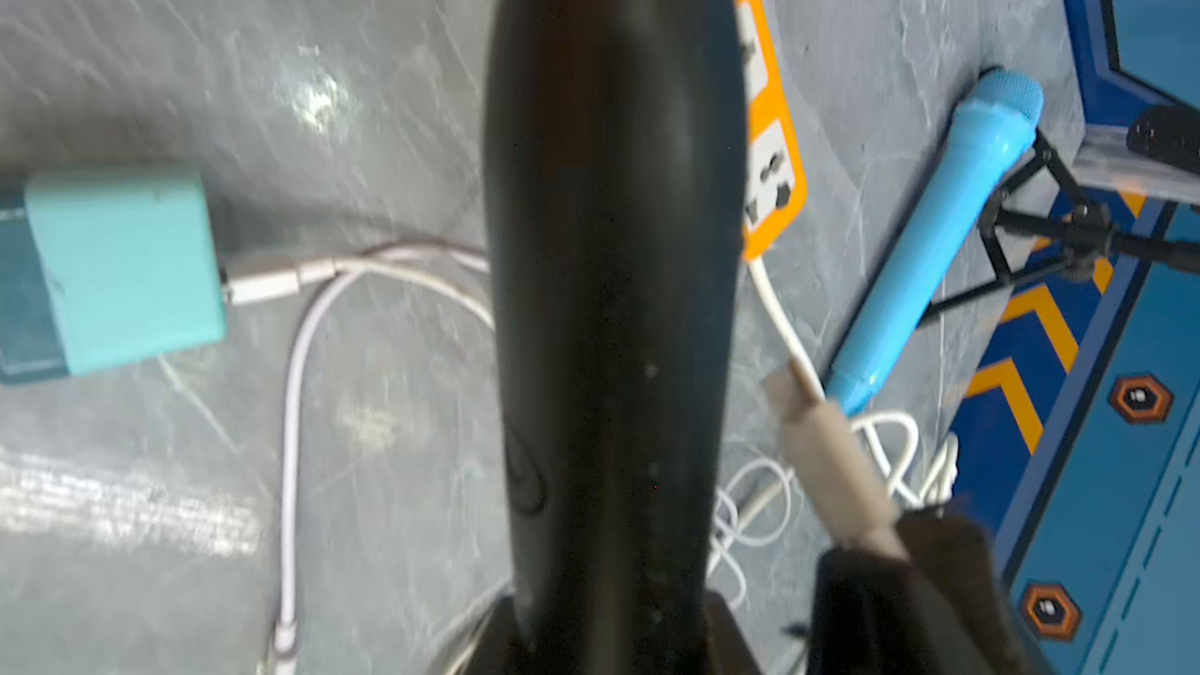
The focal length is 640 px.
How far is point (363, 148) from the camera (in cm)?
19.6
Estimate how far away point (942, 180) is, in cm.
41.1
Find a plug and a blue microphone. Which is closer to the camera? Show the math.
Plug: pixel (81, 257), depth ≈ 13.8 cm
Blue microphone: pixel (1001, 110), depth ≈ 39.9 cm
Compare the depths: 13.8 < 39.9
Closer to the camera: plug
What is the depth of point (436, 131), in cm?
20.9
